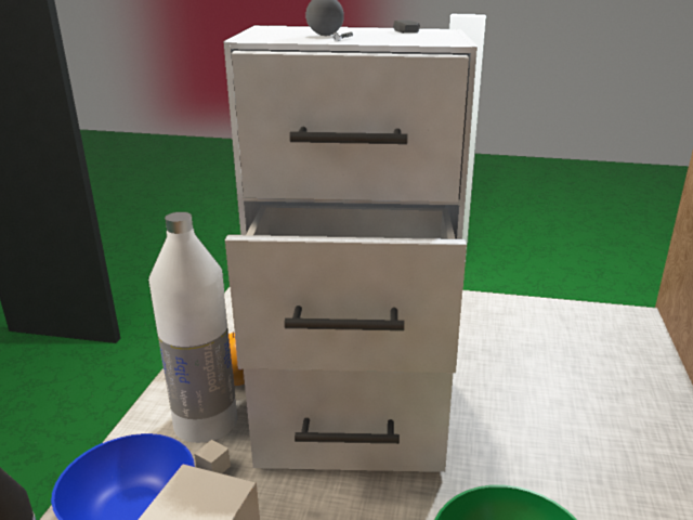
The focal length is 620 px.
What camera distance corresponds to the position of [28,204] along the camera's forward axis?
7.775 ft

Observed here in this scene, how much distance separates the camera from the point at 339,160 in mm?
693

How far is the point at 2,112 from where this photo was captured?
2.226m

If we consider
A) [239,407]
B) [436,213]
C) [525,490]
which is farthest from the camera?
[239,407]

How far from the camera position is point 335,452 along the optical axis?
0.783m

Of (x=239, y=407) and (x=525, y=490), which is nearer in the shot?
(x=525, y=490)

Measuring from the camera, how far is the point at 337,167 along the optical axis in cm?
69.6

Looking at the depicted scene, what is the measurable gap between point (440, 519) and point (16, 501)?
1.351 ft

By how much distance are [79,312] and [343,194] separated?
84.02 inches

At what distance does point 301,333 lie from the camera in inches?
26.90

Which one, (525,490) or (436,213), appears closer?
(525,490)

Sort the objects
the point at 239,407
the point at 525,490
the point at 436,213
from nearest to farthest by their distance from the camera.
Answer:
the point at 525,490 → the point at 436,213 → the point at 239,407

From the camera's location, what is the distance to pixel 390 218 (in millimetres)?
800

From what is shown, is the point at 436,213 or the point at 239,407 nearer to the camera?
the point at 436,213

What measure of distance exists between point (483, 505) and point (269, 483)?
26.6 cm

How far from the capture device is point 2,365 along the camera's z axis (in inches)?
96.62

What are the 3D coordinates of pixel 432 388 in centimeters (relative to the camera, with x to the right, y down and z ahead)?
(10.2, 15.1, 73.2)

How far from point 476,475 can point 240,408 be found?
1.147 ft

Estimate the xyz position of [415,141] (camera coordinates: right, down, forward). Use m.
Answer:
(0.075, -0.129, 0.678)

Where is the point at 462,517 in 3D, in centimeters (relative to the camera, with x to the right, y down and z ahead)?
(13.1, 28.8, 69.4)

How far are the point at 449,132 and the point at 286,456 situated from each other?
0.444 m

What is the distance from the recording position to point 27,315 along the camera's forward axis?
102.72 inches

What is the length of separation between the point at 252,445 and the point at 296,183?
0.332 m
